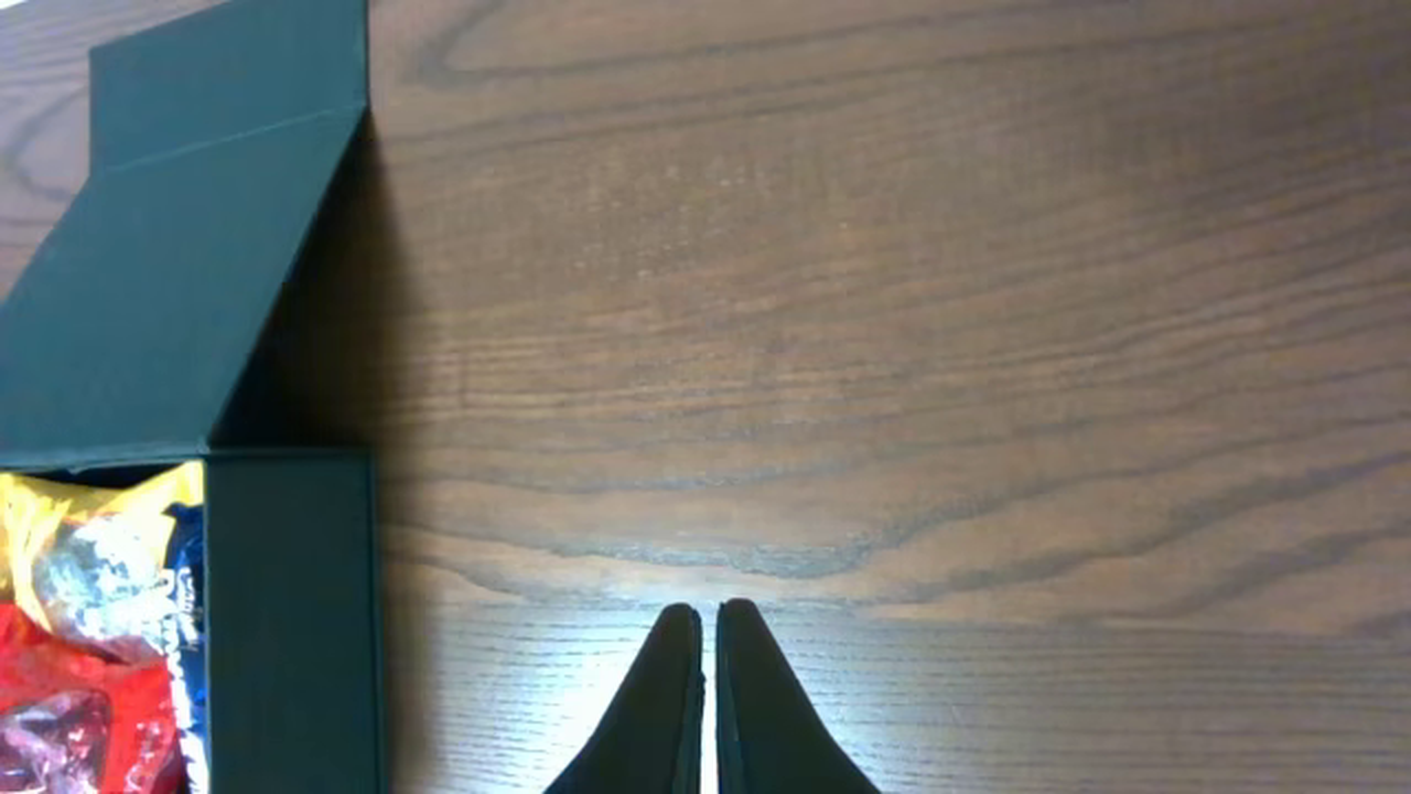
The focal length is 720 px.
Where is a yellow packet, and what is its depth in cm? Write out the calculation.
Position in the image: (84, 532)
Edges: (101, 488), (112, 653)
Apparent size = √((112 - 101)² + (653 - 488)²) = 165 px
Actual size ≈ 7.2 cm
Distance = focal length · actual size / apparent size = 720 · 7.2 / 165 = 31.4 cm
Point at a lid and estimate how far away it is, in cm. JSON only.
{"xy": [228, 89], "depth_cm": 37.0}
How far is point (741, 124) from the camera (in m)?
0.280
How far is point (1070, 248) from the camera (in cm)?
24.0
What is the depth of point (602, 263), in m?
0.297
